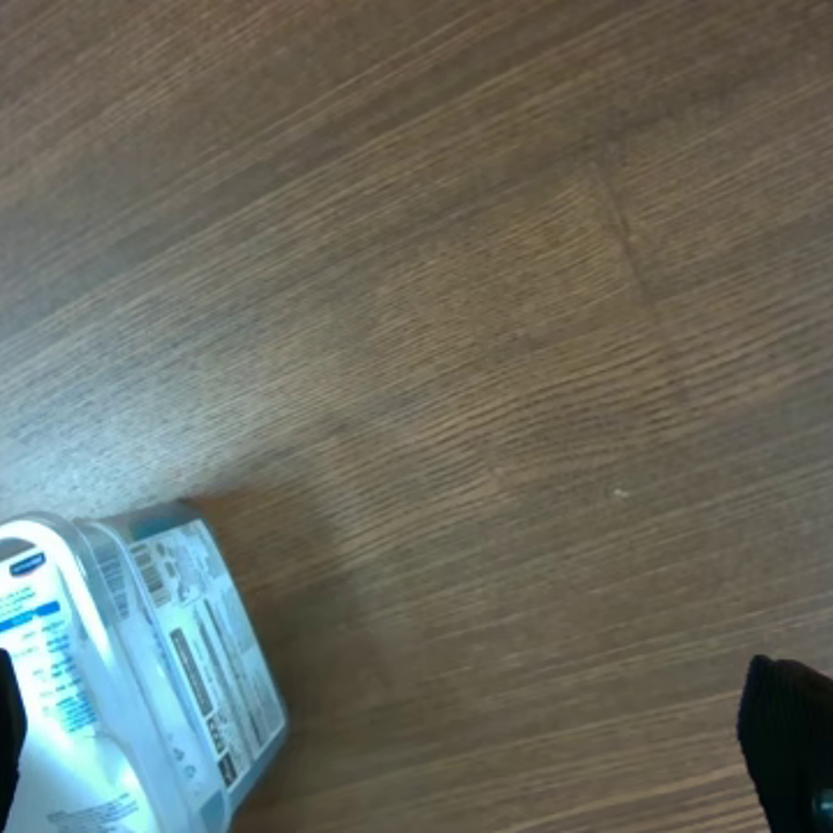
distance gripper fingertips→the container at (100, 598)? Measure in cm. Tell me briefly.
Distance from the fingertips to the container: 17.2 cm.
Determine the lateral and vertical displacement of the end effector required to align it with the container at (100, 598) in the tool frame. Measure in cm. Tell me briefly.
Shift 9.5 cm to the left and 8.0 cm down.
